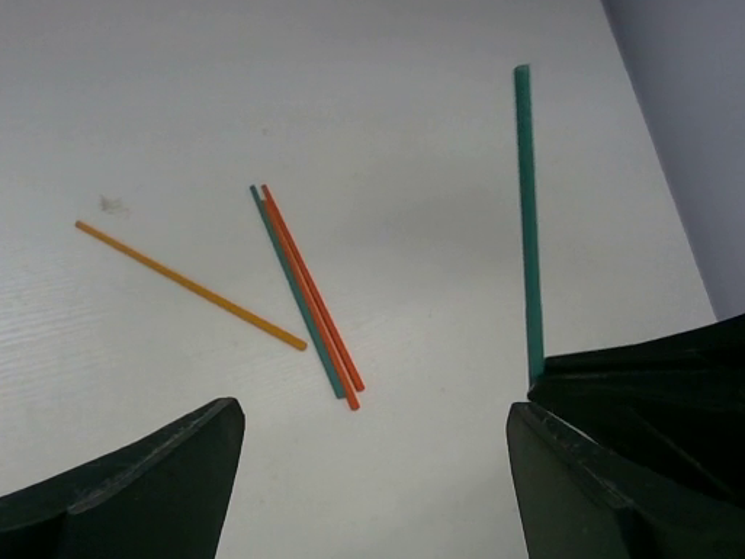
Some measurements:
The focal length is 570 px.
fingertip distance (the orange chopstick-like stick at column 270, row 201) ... 35.7 centimeters
